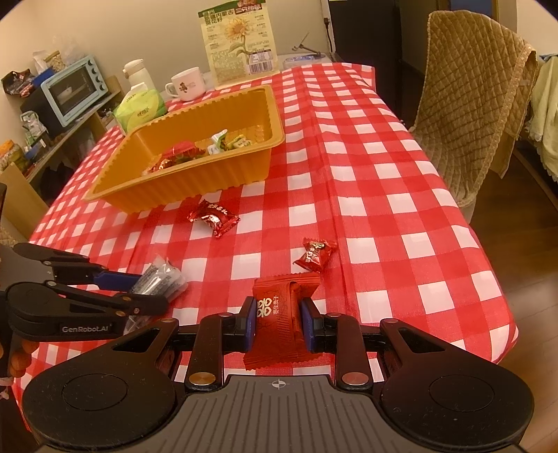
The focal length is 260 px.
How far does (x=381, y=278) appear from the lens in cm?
20.8

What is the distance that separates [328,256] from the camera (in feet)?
0.737

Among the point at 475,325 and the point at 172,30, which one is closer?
the point at 475,325

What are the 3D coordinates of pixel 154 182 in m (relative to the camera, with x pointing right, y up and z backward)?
(-0.150, 0.071, -0.287)

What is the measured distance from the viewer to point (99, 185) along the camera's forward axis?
0.304m

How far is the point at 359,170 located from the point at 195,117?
295mm

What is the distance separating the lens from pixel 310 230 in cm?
25.7

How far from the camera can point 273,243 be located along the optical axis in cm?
25.7

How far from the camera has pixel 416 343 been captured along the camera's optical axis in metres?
0.074

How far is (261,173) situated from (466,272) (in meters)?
0.250

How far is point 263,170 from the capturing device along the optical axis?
306 millimetres

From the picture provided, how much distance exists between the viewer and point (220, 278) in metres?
0.243

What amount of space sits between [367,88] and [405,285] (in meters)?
0.461

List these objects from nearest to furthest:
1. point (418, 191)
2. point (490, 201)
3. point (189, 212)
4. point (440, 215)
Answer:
1. point (440, 215)
2. point (418, 191)
3. point (189, 212)
4. point (490, 201)

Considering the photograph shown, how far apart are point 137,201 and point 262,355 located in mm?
286

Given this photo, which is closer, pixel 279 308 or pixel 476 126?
pixel 279 308

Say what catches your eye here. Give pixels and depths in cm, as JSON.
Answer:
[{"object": "tray", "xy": [195, 181], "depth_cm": 30.0}, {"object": "card", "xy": [240, 39], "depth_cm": 55.9}, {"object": "mug", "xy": [186, 84], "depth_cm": 58.7}, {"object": "table", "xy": [383, 181], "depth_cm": 28.0}, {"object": "chair", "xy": [474, 115], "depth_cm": 53.1}]

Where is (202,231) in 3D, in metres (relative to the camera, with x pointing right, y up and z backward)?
(-0.085, 0.011, -0.286)
